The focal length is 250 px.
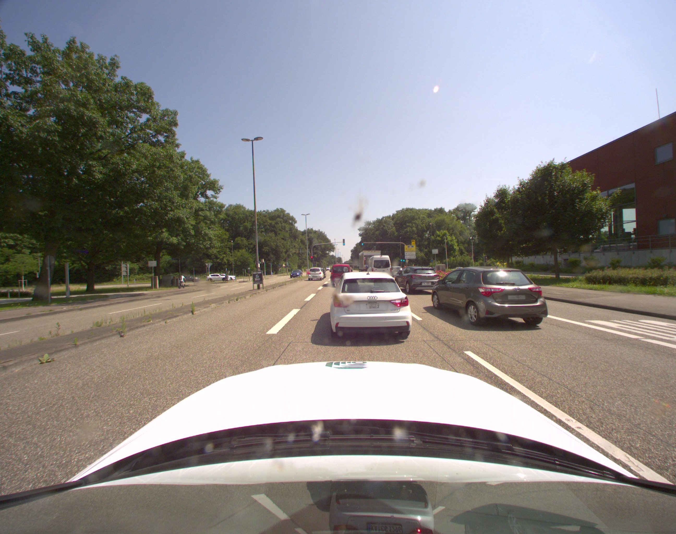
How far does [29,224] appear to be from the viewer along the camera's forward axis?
15558 millimetres

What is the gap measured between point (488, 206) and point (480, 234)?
262cm

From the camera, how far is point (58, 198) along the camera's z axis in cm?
1594

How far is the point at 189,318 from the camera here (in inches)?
307

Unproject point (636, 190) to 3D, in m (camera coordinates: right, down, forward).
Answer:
(25.55, -6.40, 22.01)

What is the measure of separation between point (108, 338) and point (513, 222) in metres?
21.4

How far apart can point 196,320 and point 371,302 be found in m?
5.59

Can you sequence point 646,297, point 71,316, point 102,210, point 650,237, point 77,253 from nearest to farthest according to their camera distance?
point 646,297
point 71,316
point 102,210
point 650,237
point 77,253

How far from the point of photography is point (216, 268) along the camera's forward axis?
74.6 meters

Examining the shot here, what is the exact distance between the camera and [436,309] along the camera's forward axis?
880cm

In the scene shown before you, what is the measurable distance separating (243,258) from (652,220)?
7864 cm

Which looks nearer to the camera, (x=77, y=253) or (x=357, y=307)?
(x=357, y=307)

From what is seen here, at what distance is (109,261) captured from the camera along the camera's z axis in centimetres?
3225

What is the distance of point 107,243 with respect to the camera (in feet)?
91.3

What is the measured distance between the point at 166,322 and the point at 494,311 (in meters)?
8.62

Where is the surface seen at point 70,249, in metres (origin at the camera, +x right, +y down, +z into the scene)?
(-27.20, -1.54, 25.24)

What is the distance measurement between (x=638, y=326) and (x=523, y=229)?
13053 mm

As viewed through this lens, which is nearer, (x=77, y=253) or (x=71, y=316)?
(x=71, y=316)

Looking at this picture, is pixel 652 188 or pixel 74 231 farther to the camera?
pixel 652 188

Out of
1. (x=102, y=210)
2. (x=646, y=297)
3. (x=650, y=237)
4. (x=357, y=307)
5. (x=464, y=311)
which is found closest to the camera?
(x=357, y=307)

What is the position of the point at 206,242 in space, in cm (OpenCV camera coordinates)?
(-1789, -294, 3331)

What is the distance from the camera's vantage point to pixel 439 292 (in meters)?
8.60

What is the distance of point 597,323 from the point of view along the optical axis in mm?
6493
